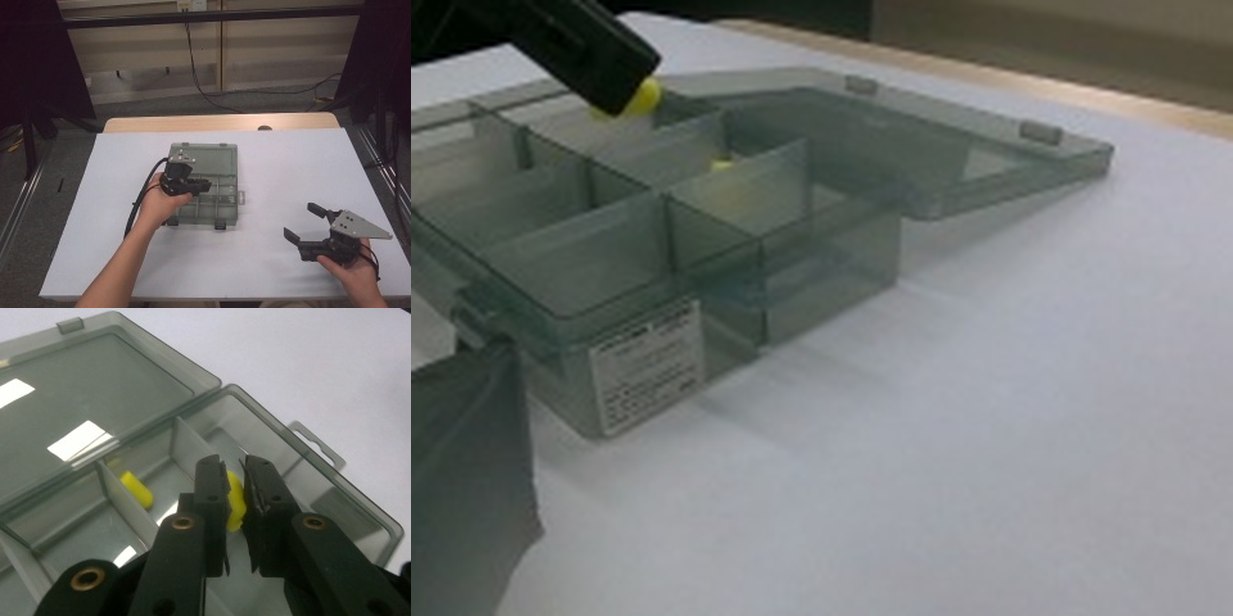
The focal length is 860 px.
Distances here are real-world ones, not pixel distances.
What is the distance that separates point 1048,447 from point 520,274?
6.11 inches

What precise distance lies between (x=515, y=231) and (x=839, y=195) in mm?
113

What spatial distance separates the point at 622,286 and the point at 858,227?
7.7 centimetres

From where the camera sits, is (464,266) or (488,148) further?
(488,148)

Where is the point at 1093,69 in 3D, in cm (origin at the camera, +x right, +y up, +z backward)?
(46.9, 41.4, -149.5)

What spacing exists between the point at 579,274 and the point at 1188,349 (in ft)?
0.614

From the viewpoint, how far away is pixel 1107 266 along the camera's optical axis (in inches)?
12.18

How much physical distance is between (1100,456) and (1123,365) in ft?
0.149

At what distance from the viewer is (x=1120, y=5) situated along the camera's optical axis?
1422 mm

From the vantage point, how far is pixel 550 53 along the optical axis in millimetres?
262

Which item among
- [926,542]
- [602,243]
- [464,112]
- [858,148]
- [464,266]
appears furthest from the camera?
[858,148]

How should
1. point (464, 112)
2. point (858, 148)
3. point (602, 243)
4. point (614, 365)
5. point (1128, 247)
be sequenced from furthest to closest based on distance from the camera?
point (858, 148), point (464, 112), point (1128, 247), point (602, 243), point (614, 365)

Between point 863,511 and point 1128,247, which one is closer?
point 863,511

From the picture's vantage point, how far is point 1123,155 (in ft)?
1.309

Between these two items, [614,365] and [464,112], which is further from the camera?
[464,112]

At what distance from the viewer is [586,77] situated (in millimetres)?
266

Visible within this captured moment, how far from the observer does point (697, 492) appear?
0.217 meters

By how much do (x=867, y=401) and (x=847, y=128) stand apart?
21.5cm

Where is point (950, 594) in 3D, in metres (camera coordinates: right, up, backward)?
(0.028, -0.062, -0.185)

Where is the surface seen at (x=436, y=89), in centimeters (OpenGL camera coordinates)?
(-24.0, 13.7, -53.6)

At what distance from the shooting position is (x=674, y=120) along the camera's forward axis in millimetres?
365

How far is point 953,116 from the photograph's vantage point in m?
0.434

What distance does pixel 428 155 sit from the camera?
0.316m
